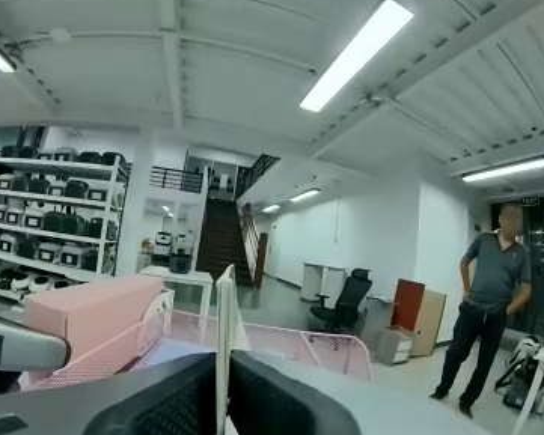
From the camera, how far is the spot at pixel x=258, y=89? roughly 241 centimetres
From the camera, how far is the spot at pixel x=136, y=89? roughly 234 centimetres
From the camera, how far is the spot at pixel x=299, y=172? roughly 470 centimetres
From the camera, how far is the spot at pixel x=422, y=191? roughly 299 centimetres
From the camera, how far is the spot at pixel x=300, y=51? roughly 184 centimetres
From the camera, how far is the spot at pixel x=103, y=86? roughly 219 centimetres
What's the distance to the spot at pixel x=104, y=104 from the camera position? roughly 257 centimetres
